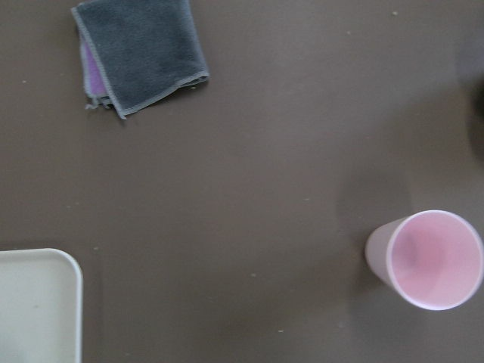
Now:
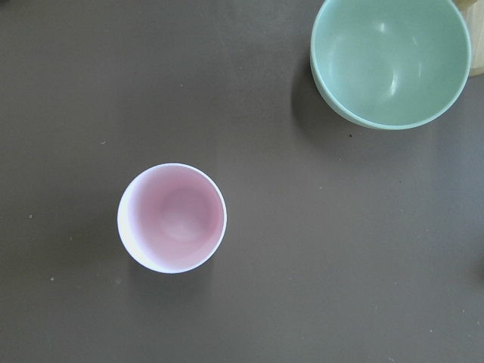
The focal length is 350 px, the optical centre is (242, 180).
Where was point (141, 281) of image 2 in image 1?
[362, 322]
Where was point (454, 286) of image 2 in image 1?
out of view
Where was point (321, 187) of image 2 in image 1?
out of view
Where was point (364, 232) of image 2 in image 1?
out of view
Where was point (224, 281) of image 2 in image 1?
[438, 312]
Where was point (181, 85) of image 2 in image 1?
[364, 140]
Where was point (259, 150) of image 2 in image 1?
[444, 187]
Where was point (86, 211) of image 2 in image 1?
[301, 263]
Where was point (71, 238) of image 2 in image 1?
[292, 290]
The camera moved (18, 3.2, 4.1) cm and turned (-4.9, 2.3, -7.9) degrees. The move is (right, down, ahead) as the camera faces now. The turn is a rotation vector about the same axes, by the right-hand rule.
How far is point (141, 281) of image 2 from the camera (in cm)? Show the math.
Same point in image 1: (362, 322)
Lens distortion: small
With the camera's turn undone = (362, 322) rotated by (4.9, -2.3, 7.9) degrees = (325, 300)
Shift in x = 325 - 141 = 184 px
Pixels from centre = 325 - 242 = 83 px
Depth = (focal length * move right - pixels from centre * move ahead) / shift = (350 * 18 - 83 * 4.1) / 184 = (6300 - 340.3) / 184 = 5959.7 / 184 = 32.4 cm
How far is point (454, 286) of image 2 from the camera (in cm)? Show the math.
Same point in image 1: out of view, so can't triangulate
Depth by eye ≈ 33.5 cm
